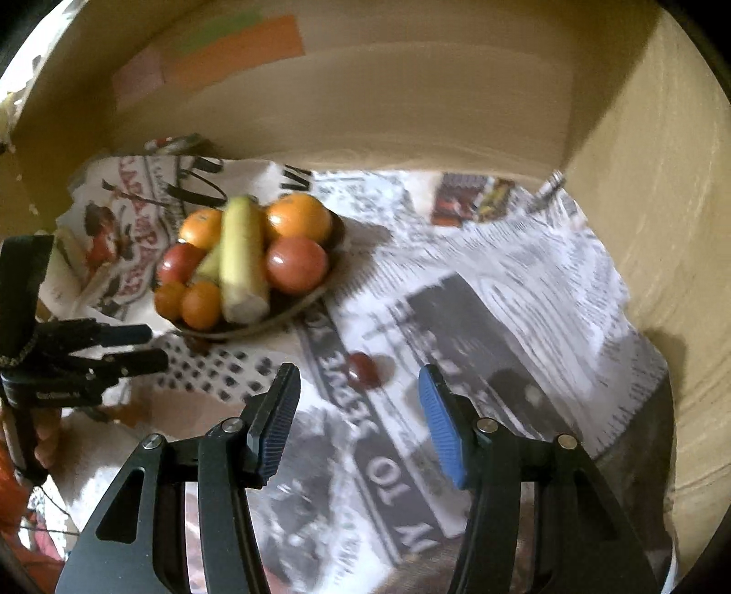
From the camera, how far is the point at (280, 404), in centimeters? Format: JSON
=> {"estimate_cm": 8.7}
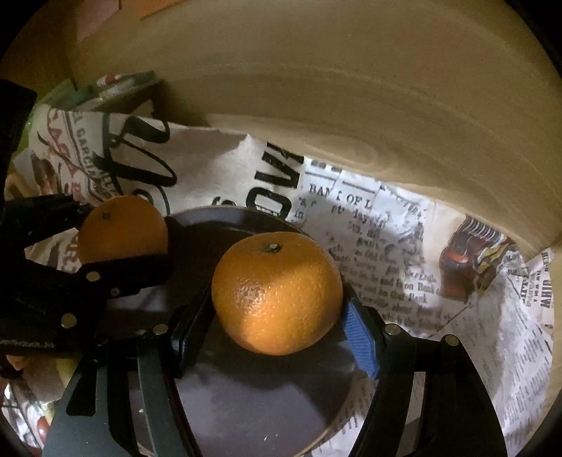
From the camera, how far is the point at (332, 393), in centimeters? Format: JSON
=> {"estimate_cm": 9.6}
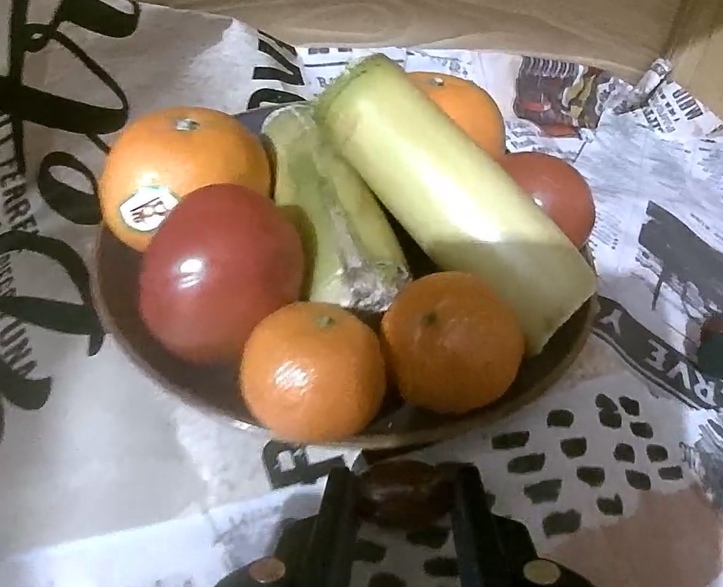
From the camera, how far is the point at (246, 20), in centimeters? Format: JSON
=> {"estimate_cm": 26.0}
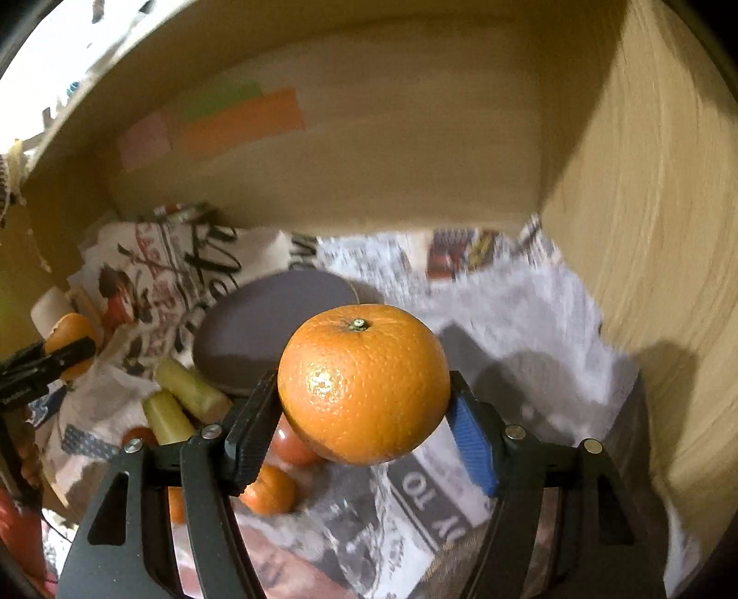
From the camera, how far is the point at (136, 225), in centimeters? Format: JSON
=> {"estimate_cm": 31.1}
